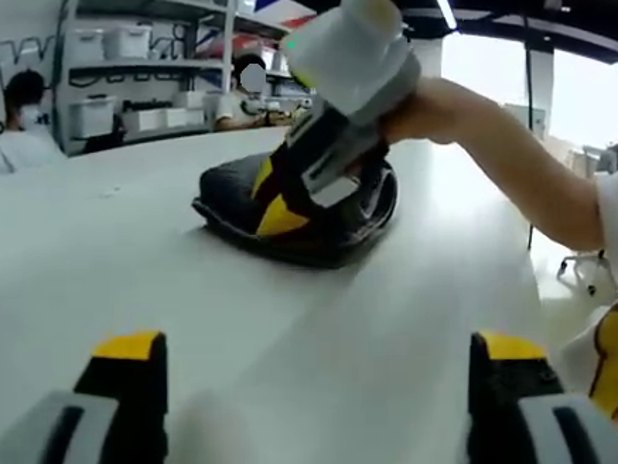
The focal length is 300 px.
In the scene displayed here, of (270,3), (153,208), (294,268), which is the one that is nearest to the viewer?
(294,268)

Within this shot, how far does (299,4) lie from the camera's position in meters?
3.707

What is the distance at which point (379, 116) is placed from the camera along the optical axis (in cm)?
19.1

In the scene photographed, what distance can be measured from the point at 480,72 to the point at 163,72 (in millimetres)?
5380

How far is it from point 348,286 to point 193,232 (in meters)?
0.183

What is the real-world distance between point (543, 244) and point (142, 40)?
3645 millimetres

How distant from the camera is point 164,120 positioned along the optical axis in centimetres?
210.2

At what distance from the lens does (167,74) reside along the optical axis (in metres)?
2.425

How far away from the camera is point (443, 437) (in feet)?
0.359

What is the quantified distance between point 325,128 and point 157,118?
235.2 cm

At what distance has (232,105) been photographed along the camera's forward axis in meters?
1.790

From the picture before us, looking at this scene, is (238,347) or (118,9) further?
(118,9)

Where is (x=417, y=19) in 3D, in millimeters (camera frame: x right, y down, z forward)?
(2026, -4007, 4310)

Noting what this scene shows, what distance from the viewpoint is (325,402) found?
0.137 m

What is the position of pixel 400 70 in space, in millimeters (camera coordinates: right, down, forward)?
(55, -97, 155)

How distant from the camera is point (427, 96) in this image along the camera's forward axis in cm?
18.2

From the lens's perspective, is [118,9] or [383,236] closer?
[383,236]

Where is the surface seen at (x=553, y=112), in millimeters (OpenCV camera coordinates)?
(4629, -2140, 3869)

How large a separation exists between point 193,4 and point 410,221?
8.737 feet

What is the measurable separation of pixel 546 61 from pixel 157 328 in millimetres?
6557

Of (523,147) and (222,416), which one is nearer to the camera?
(222,416)

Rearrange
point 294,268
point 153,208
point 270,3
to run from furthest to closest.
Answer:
point 270,3 → point 153,208 → point 294,268

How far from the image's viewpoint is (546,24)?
293.4 cm
